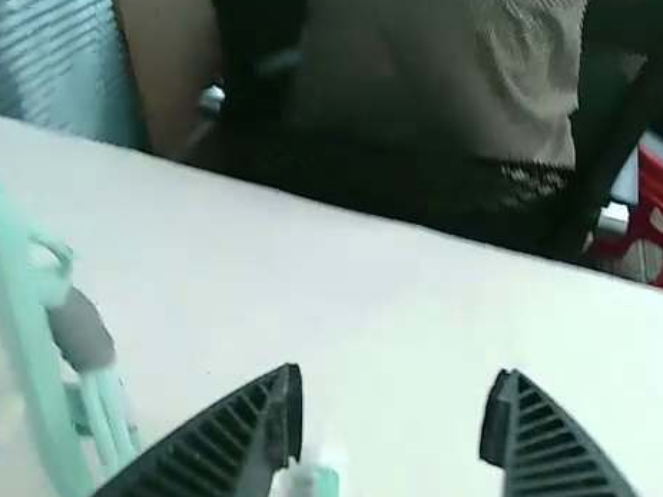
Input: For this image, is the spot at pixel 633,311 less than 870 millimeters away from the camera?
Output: Yes
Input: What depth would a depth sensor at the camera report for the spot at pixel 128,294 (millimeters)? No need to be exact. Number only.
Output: 398
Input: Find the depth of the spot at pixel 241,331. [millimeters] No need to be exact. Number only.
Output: 381
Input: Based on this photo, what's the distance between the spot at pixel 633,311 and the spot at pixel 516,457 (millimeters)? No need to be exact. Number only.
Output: 361
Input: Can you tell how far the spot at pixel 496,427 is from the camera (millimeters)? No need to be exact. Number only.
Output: 112
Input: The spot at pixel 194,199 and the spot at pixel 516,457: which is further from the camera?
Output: spot at pixel 194,199
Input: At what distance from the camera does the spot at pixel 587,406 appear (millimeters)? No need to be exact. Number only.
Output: 373
